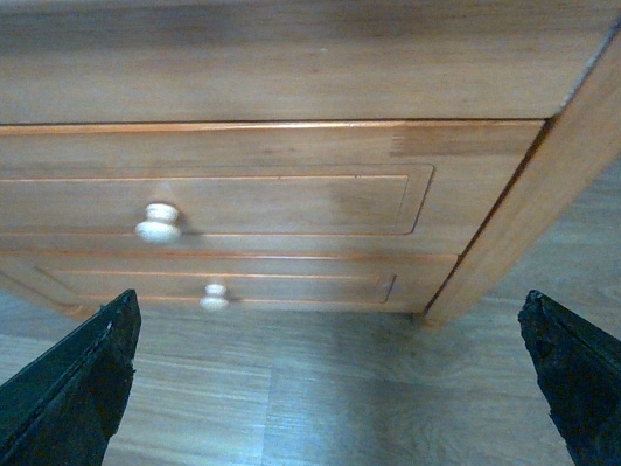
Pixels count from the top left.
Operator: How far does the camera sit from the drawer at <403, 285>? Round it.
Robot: ~37 cm
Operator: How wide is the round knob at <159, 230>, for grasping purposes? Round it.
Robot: ~2 cm
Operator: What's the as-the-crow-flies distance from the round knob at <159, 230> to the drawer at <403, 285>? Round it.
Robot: ~21 cm
